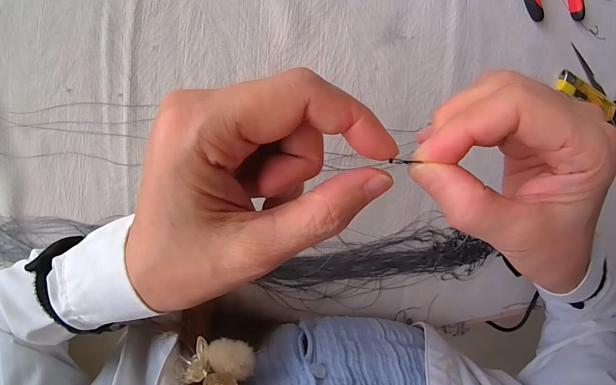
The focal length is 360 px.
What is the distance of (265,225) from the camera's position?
11.9 centimetres

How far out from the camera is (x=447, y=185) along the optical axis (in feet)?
0.392

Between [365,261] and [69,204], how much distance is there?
0.236m

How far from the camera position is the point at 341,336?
0.764ft

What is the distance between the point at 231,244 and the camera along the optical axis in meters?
0.117

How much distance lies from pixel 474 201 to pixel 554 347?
23.8 cm

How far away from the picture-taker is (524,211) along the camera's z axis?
0.115 m

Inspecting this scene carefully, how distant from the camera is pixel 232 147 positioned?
105 millimetres

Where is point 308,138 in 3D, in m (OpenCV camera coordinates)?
(0.000, -0.019, 0.125)

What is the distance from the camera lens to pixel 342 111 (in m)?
0.109

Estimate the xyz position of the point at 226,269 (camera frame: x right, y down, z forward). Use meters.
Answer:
(-0.027, 0.026, 0.118)

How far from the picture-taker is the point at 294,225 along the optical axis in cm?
11.7

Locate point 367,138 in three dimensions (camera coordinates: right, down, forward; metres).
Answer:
(0.020, -0.017, 0.116)

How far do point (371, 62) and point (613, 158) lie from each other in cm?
17.3

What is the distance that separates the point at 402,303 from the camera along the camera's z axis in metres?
0.294
